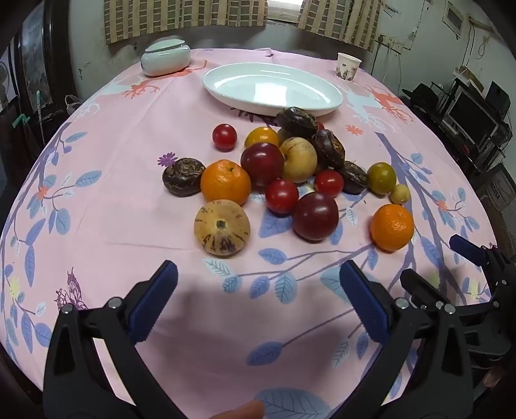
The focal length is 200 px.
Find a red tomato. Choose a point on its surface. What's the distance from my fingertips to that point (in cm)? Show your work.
Where the fingertips would meet: at (257, 256), depth ≈ 13.1 cm
Red tomato: at (282, 194), depth ≈ 16.6 cm
Ahead = object depth − fingertip depth = 16.6 − 13.1 = 3.5 cm
Right of the fingertips ≈ 2.1 cm
Down from the fingertips ≈ -4.4 cm
Distance = √(ahead² + right² + down²) = √(3.5² + 2.1² + (-4.4)²) = 6.0 cm
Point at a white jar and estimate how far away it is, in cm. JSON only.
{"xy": [167, 55], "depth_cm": 34.5}
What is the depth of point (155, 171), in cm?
19.8
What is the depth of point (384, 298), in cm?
6.7
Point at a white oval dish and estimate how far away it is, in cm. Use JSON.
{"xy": [255, 88], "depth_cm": 33.5}
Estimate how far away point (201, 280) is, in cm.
13.7
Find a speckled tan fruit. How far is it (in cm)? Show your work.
Position in the image: (221, 226)
Edge pixels: (205, 204), (239, 250)
Apparent size = √((239 − 205)² + (250 − 204)²) = 57 px
Actual size ≈ 4.1 cm
Distance = focal length × actual size / apparent size = 200 × 4.1 / 57 = 14.4 cm
